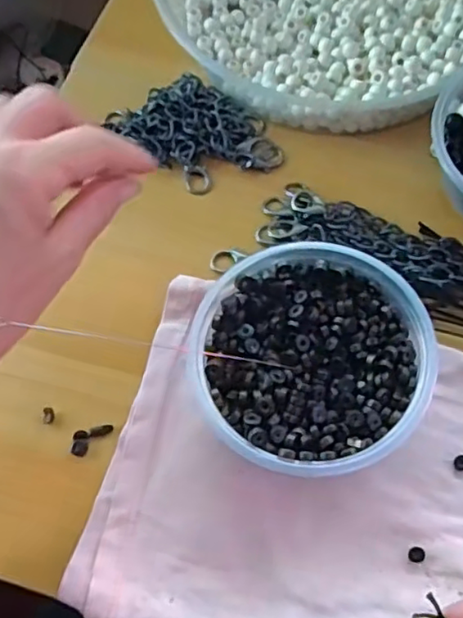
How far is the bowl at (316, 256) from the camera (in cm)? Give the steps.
Edges: (185, 359), (438, 359)
Real span ≈ 12.3 cm
Span in pixels = 438 - 185 = 253 px
Focal length ≈ 600 px
Distance from the camera = focal length · real span / span in pixels = 600 · 12.3 / 253 = 29.2 cm
